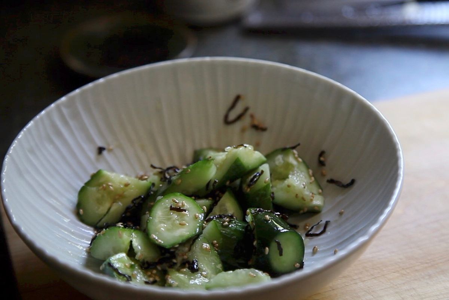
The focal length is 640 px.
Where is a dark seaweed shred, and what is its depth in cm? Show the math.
Pixel: (232, 108)
Opposite edges: (227, 124), (241, 96)
Span in the image = sqrt((241 - 227)^2 + (124 - 96)^2) = 31 px
Physical span ≈ 1.7 cm
Distance from the camera = focal length * physical span / span in the image = 640 * 1.7 / 31 = 35.1 cm
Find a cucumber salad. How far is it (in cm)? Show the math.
Pixel: (202, 218)
Opposite edges: (85, 223), (323, 203)
Span in the image = sqrt((323 - 85)^2 + (223 - 203)^2) = 239 px
Physical span ≈ 10.6 cm
Distance from the camera = focal length * physical span / span in the image = 640 * 10.6 / 239 = 28.4 cm
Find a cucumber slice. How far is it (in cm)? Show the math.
Pixel: (107, 197)
Opposite edges: (78, 213), (149, 181)
Span in the image = sqrt((149 - 78)^2 + (213 - 181)^2) = 78 px
Physical span ≈ 3.7 cm
Distance from the camera = focal length * physical span / span in the image = 640 * 3.7 / 78 = 30.4 cm
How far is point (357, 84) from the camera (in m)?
0.483
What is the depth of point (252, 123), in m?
0.356
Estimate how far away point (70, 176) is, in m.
0.321
